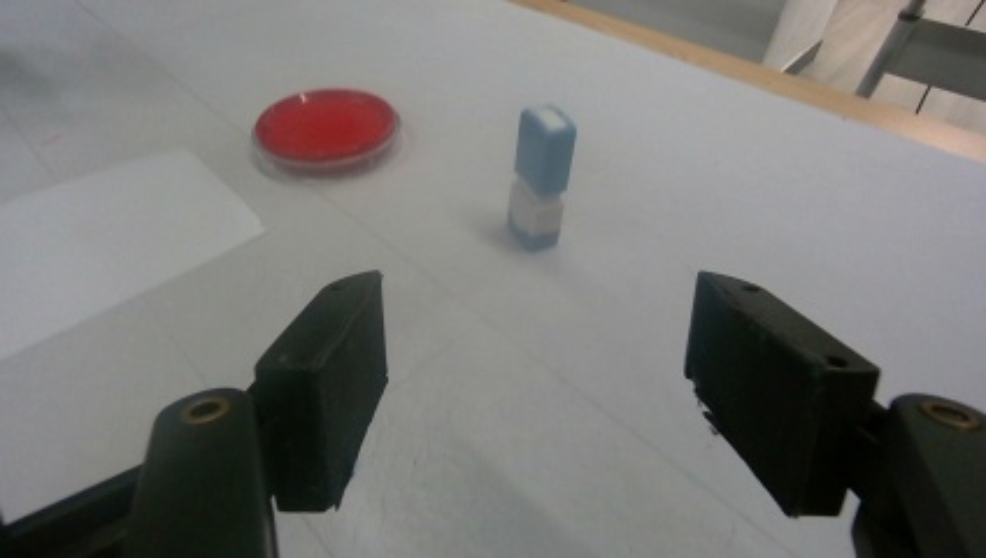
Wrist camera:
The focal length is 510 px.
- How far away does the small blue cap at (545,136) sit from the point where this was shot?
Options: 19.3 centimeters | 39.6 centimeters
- 19.3 centimeters
